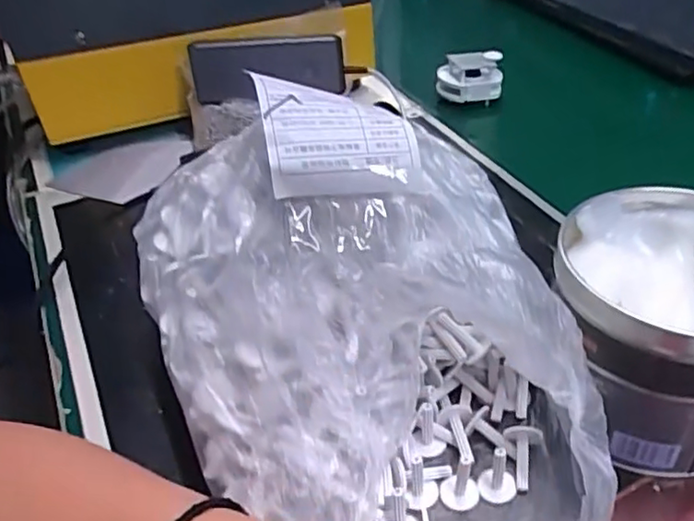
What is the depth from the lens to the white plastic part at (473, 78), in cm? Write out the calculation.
Edge pixels: (435, 77), (503, 77)
Actual span across the view ≈ 7.4 cm
Span in pixels = 503 − 435 = 68 px
Focal length ≈ 630 px
Distance from the camera = focal length × actual span ÷ span in pixels = 630 × 7.4 ÷ 68 = 68.6 cm
